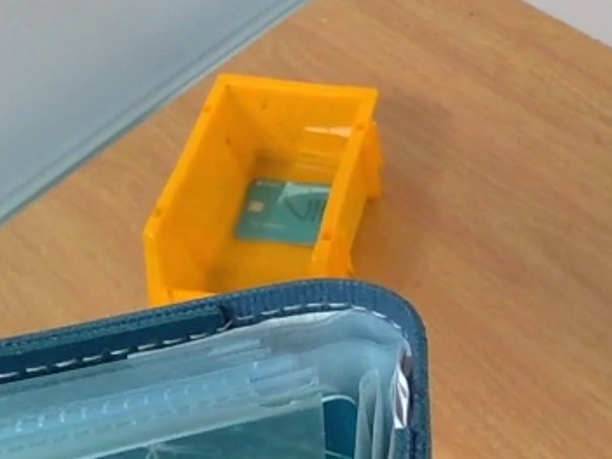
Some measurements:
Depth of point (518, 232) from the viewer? About 18.9 inches.
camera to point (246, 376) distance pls About 4.3 inches.
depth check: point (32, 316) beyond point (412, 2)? No.
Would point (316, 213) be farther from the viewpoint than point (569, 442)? Yes.
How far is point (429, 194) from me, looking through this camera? About 20.3 inches.
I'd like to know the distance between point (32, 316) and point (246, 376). About 18.1 inches.
